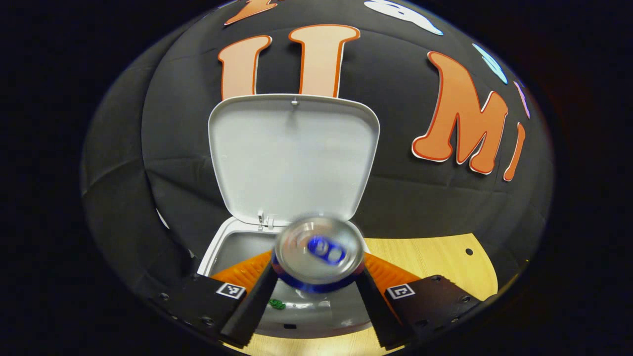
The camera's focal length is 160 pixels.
Input: Need depth of point (208, 154) from the camera. Measure in cm. A rough figure will do. Number only.
Output: 38
Input: Which is at a greater distance from the camera, point (402, 125) or point (184, 227)?
Output: point (184, 227)
Input: distance from point (242, 107) to point (380, 135) (cm)? A rough figure will do. Number only.
Output: 27
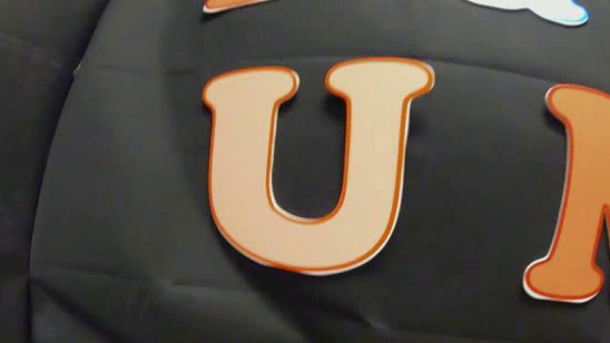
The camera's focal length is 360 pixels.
Input: Need depth of point (573, 321) from the camera. Measure in cm. A rough figure will do. Number only.
Output: 36
Input: Which is at a greater distance from the camera, point (119, 305) or point (501, 253)?
Output: point (119, 305)
Input: distance from point (119, 305) to point (295, 7) (cm)? A rough figure will do. Number only.
Output: 65
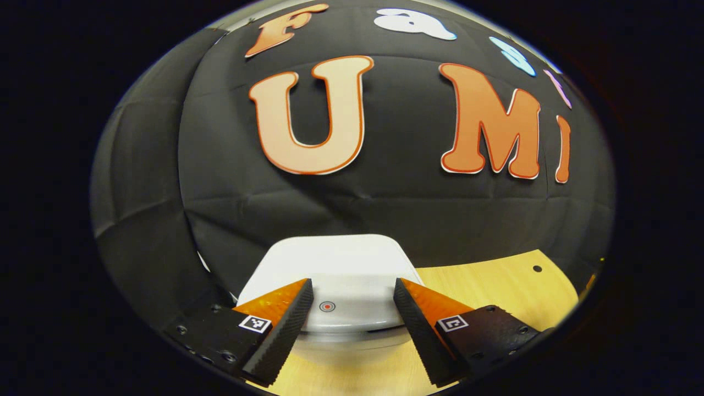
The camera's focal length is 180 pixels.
Input: Need depth of the white desktop garbage bin at pixel (341, 275) from the camera. Measure in cm. A rough figure will do. Number only.
Output: 20
Input: Which is at a greater distance from the camera, point (348, 298) or point (366, 81)?
Output: point (366, 81)
Input: distance from the white desktop garbage bin at pixel (341, 275) to point (392, 159) (cm)? A rough figure will do. Number only.
Output: 29
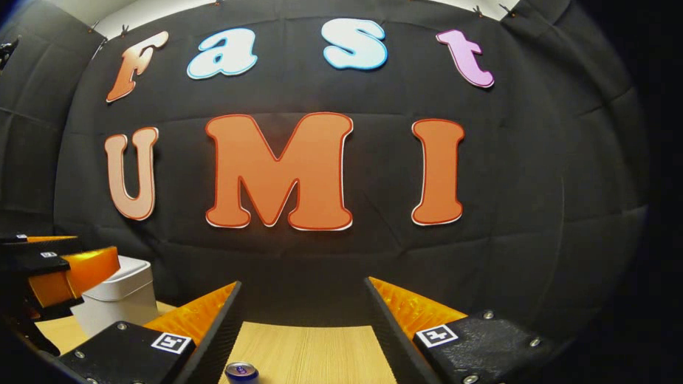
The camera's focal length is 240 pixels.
Input: Need depth of point (353, 161) from the camera. Measure in cm. A rough figure will do. Number only.
Output: 54
Input: Which is at a greater distance from the camera, point (475, 69) or point (228, 158)?
Output: point (475, 69)
Input: distance from point (312, 192) to point (230, 153) (cm)? A rough figure will do. Number only.
Output: 22
